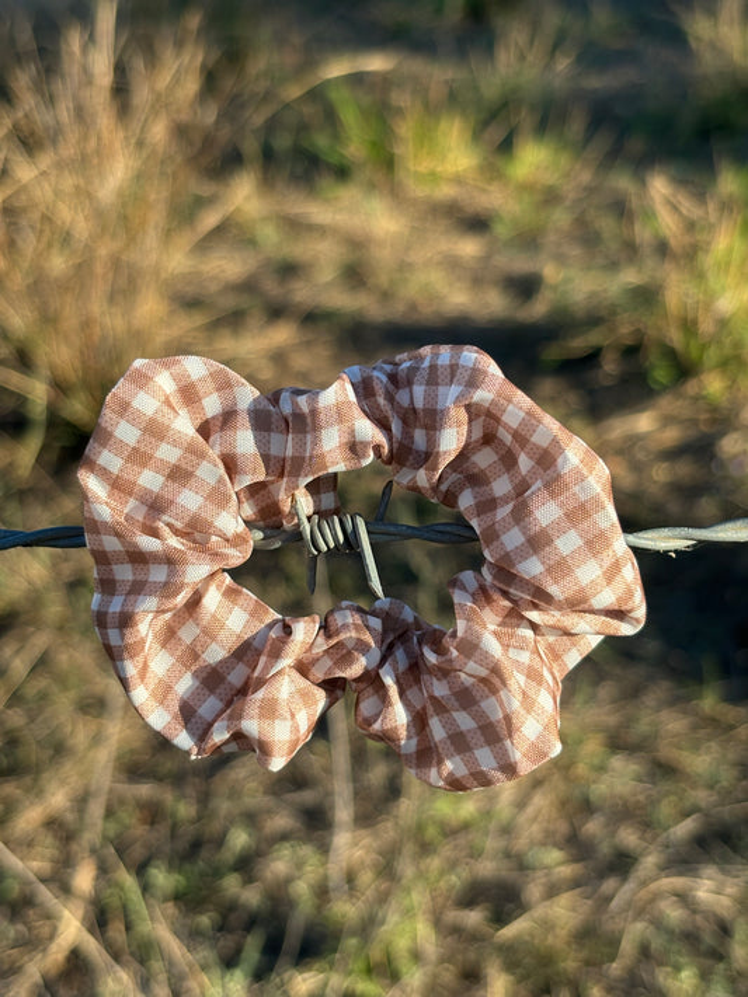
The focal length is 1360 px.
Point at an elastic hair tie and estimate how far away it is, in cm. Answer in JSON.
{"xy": [386, 654], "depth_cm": 29.1}
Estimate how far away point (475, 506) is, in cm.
27.9
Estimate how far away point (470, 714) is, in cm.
28.0
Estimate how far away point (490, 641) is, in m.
0.27
